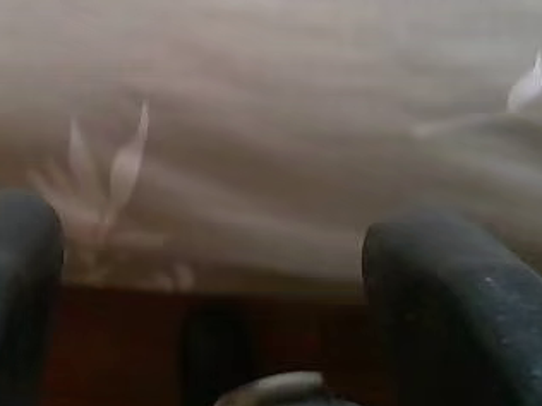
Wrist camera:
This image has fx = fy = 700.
Prompt: how far away is the spot at pixel (460, 364) from the camera in this shot
Give it in cm. No need to be exact.
Response: about 8 centimeters

Prompt: Compute the depth of the spot at pixel (455, 136) in camera coordinates. Give it in cm. No need to be exact.
Response: about 24 centimeters

Prompt: Distance from the spot at pixel (234, 143) to the spot at pixel (455, 136)? Give it in cm. No need to be exact.
Response: about 7 centimeters

Prompt: Tell me how far into the scene the spot at pixel (309, 189) sits, measured from the camera. Give it in cm. No need to be exact.
Response: about 25 centimeters

Prompt: Which is the more faraway one, the spot at pixel (307, 119) or the spot at pixel (398, 338)?
Response: the spot at pixel (307, 119)

